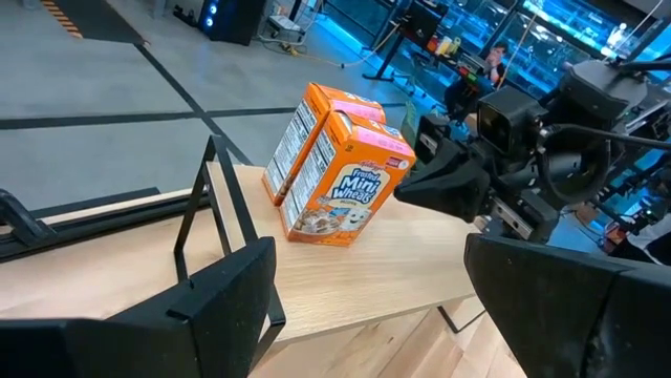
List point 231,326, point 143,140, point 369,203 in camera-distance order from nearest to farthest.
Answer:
point 231,326 < point 369,203 < point 143,140

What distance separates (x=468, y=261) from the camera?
10.6 cm

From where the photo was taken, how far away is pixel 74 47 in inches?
82.96

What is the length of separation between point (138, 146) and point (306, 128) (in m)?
1.769

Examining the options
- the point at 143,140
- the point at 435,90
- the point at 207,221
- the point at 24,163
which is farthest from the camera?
the point at 435,90

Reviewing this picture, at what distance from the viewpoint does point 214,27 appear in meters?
3.096

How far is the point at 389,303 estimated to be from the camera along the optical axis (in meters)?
0.323

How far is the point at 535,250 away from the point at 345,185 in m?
0.216

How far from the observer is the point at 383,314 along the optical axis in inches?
12.19

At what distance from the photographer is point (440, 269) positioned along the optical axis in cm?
40.4

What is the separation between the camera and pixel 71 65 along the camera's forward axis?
6.466 ft

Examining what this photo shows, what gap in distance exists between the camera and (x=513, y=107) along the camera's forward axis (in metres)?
0.292

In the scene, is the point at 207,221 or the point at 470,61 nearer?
the point at 207,221

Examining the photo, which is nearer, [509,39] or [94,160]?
[94,160]

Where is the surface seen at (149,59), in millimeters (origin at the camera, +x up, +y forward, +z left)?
(962, 2437, 1370)

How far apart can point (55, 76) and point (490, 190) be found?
236.2 cm

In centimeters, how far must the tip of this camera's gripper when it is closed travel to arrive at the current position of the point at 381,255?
26.9

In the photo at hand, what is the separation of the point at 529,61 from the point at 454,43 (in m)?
0.860

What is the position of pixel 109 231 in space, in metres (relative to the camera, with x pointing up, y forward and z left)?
(-0.047, 0.403, 0.274)

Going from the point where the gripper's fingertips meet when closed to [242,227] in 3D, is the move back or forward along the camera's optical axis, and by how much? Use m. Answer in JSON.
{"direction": "forward", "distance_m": 0.154}

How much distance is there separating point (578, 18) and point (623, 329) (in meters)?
4.887

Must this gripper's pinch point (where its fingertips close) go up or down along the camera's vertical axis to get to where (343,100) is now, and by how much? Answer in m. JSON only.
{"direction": "up", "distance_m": 0.100}

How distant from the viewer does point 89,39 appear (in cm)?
225.1

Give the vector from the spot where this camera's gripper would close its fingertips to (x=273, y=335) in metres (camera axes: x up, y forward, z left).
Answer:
(-0.077, 0.117, 0.054)

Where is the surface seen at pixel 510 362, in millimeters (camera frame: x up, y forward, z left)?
(-287, 567, -289)

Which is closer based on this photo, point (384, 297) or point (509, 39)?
point (384, 297)
